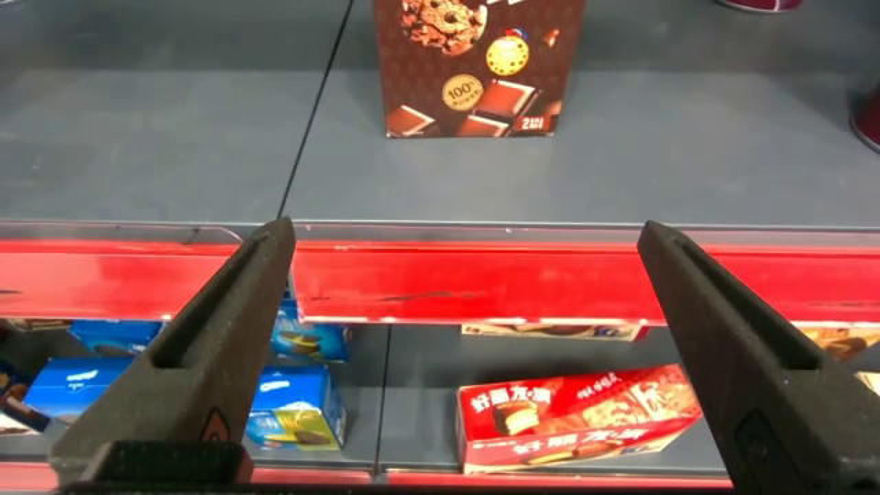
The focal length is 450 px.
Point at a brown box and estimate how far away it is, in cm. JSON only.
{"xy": [475, 54], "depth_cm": 20.0}
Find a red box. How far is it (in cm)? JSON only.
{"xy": [536, 424], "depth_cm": 42.5}
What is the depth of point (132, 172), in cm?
22.4
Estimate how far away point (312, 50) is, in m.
0.30
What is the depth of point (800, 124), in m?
0.24
